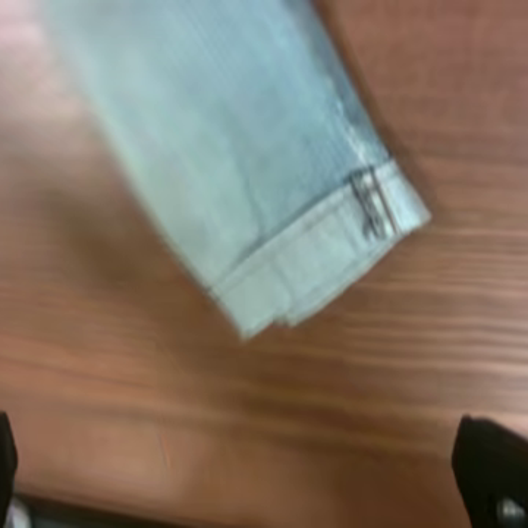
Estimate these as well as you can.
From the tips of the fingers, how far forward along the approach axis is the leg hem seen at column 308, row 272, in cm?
17.6 cm
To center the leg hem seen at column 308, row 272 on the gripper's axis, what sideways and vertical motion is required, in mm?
Right 36 mm / down 48 mm
